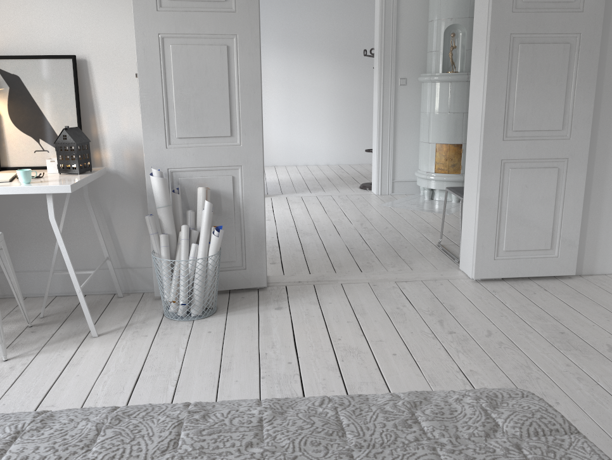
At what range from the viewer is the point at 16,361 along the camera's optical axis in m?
2.56

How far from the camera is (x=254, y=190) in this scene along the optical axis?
3289mm

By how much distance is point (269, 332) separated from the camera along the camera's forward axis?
9.34ft

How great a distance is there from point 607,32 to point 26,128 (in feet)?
11.1

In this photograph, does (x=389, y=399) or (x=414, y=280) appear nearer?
(x=389, y=399)

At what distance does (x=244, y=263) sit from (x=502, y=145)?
5.57 feet

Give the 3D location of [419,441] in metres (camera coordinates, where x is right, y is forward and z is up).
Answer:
(0.19, 0.97, -0.36)

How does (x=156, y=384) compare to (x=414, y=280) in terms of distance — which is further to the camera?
(x=414, y=280)

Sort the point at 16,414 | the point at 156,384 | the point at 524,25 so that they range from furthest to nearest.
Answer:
the point at 524,25, the point at 156,384, the point at 16,414

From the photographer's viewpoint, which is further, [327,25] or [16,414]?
[327,25]

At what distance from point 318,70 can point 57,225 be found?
6.81 m

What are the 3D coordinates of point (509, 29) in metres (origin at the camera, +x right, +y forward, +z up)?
(1.16, 3.20, 1.14)

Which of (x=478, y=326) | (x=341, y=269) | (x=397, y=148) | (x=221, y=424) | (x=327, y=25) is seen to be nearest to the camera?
(x=221, y=424)

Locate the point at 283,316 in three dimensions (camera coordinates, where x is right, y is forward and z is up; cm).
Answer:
(-12, 305, -47)

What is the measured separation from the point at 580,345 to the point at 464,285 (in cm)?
91

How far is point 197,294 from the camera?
297 centimetres

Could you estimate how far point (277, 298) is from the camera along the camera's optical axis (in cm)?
332

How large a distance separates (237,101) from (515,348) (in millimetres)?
1936

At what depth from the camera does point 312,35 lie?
28.6ft

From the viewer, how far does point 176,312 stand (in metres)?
3.04

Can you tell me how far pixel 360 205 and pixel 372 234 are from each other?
1.22 metres

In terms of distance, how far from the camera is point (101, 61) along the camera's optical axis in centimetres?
311

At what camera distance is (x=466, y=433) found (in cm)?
100
